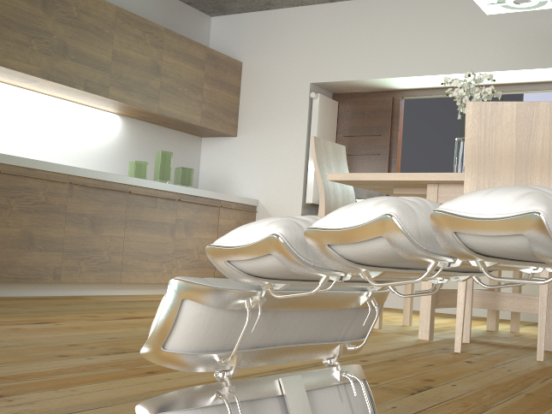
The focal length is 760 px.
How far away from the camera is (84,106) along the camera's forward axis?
5.66 metres

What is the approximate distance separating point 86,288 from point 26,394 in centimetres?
334

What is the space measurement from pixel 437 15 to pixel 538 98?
998mm

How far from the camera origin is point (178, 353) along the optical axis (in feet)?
3.45

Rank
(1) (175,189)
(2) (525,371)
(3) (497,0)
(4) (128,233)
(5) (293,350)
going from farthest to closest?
(1) (175,189)
(4) (128,233)
(3) (497,0)
(2) (525,371)
(5) (293,350)

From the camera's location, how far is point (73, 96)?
17.6ft

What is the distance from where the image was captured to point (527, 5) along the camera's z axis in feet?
12.8

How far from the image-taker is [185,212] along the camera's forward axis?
5668 mm

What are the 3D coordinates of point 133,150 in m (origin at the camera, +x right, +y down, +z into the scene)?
(-1.13, -0.45, 6.11)

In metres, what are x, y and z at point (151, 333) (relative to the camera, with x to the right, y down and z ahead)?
(-0.17, 0.17, 1.03)

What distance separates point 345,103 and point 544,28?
183cm

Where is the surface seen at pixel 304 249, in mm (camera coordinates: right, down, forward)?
(36, 53, 951)

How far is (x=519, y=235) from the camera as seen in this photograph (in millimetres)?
750

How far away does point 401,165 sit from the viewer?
6248 millimetres

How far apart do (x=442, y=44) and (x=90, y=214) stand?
2869 mm

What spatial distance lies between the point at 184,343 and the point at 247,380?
154mm

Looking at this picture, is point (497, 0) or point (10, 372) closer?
point (10, 372)

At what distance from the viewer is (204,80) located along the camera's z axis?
20.5 ft

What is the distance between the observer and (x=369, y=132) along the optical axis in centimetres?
637

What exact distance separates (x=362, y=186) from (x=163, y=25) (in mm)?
3176

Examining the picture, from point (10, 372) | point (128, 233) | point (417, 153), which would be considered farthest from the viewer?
point (417, 153)

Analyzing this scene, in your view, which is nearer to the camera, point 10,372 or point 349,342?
point 349,342

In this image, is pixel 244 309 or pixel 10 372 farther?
pixel 10 372
